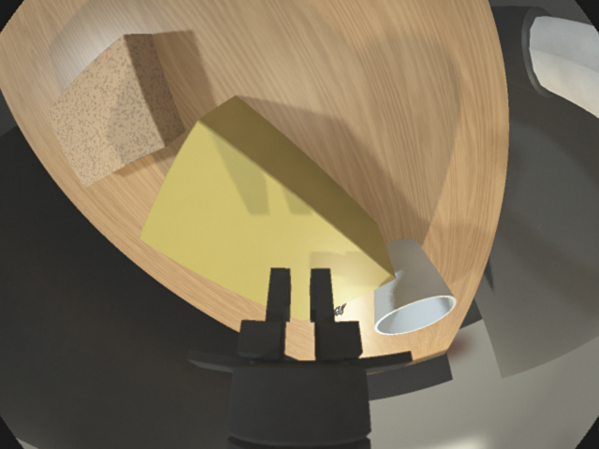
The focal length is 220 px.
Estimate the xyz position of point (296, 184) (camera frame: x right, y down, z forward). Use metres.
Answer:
(-0.002, -0.022, 0.121)

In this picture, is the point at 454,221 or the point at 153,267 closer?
the point at 454,221

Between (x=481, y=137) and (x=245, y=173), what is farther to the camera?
(x=481, y=137)

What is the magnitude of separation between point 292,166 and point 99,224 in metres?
0.290

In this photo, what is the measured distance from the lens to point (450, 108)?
0.432 ft

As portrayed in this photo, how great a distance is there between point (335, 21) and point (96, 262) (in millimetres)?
626

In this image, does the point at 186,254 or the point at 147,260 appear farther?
the point at 147,260

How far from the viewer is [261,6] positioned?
0.091m

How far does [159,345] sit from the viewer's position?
1.475ft

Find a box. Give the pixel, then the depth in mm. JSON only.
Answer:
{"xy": [262, 213], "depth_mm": 121}

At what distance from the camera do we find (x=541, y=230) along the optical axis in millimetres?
311

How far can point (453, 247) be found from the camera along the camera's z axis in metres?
0.244

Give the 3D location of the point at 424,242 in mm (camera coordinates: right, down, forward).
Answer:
(151, 22, 237)

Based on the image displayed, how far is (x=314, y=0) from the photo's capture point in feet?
0.290

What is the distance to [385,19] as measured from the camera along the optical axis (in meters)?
0.094

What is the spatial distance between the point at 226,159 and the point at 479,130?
209mm

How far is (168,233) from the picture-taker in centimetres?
13.2

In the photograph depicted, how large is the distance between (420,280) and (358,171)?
0.114 meters

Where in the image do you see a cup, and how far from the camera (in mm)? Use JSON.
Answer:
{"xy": [411, 290], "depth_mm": 174}
